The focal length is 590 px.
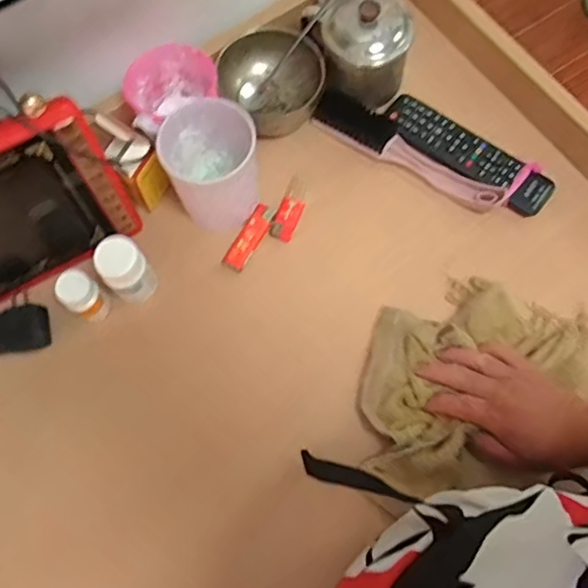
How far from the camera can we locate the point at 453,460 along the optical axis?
1.727ft

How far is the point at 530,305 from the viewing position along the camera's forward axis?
0.60 metres

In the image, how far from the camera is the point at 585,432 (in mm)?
479

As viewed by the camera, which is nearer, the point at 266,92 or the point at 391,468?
the point at 391,468

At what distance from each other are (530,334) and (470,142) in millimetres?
214

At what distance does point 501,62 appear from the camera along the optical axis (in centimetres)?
64.9

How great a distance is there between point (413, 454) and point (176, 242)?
1.062ft

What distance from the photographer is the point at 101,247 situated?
0.55 m

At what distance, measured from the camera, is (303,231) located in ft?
2.10

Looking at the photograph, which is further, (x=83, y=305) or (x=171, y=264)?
(x=171, y=264)

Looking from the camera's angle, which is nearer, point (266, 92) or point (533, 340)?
point (533, 340)

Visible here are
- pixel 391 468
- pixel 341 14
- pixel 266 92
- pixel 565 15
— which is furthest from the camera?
pixel 565 15

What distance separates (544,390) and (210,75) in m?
0.45

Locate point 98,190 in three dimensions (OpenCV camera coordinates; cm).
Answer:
(-18.7, -10.0, 57.0)

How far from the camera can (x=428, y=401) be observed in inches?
21.95

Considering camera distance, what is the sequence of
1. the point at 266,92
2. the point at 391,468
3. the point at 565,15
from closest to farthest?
the point at 391,468
the point at 266,92
the point at 565,15

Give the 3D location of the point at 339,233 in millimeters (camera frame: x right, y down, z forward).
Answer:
(49, -66, 640)

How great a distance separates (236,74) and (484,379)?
41.9 cm

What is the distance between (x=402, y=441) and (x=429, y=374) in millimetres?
69

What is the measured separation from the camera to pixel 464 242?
628mm

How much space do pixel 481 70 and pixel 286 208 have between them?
0.935ft

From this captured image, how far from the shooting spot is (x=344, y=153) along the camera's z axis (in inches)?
26.08

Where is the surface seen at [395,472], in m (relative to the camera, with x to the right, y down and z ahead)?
(0.092, 0.161, 0.537)
